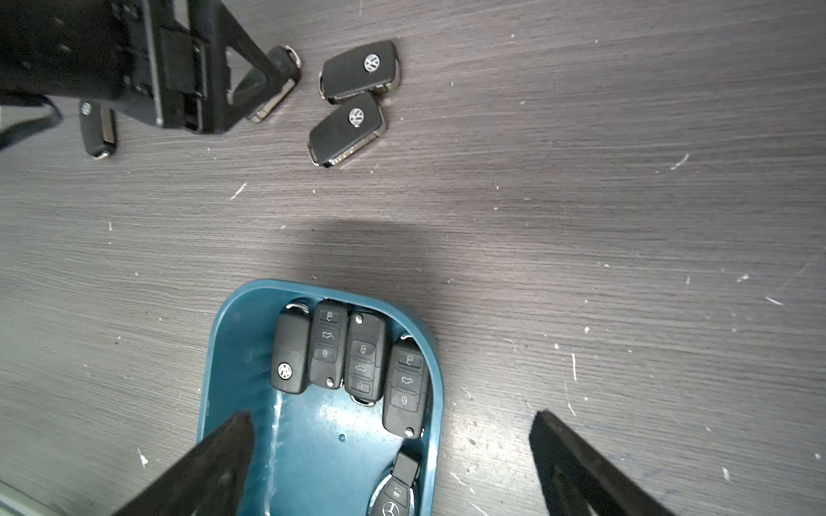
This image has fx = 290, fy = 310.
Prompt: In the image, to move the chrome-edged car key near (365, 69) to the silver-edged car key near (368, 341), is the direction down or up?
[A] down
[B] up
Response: [A]

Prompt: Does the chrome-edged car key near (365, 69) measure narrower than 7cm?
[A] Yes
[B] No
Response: [A]

